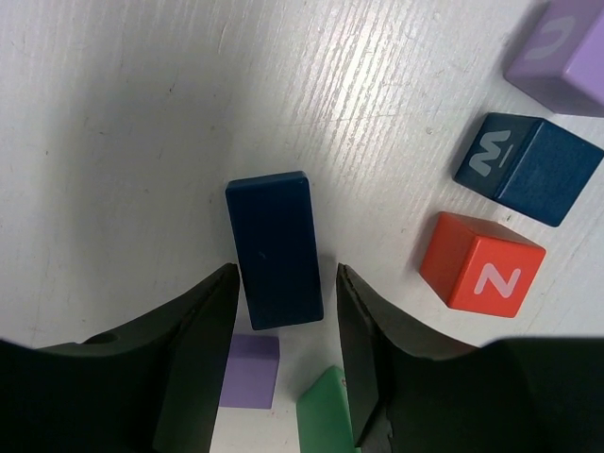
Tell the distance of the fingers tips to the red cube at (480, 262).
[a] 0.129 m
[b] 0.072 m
[b]
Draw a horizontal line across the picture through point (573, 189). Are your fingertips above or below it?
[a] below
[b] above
[a]
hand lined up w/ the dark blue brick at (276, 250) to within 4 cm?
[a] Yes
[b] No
[a]
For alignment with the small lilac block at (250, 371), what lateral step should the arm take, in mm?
Left 15 mm.
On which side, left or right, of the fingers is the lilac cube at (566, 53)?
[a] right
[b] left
[a]
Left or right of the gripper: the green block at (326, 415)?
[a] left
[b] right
[b]
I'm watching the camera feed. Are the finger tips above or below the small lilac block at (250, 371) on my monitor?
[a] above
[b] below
[a]
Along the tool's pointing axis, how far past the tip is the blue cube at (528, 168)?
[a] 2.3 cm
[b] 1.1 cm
[b]
